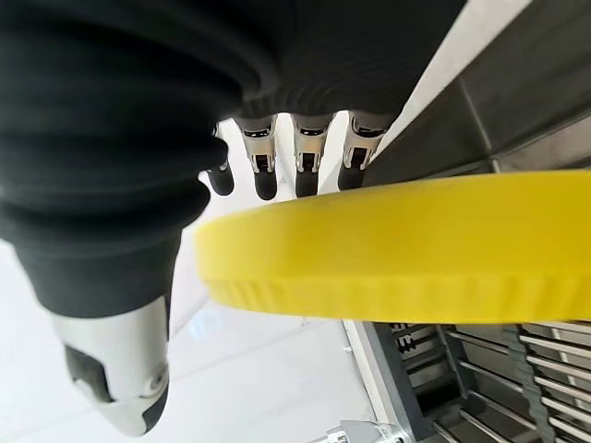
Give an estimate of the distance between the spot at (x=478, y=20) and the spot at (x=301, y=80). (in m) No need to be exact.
0.10 meters
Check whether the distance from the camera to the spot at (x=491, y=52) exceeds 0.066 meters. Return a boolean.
True
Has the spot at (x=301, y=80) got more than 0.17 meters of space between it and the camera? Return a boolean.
False
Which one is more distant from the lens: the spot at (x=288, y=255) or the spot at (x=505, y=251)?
The spot at (x=288, y=255)
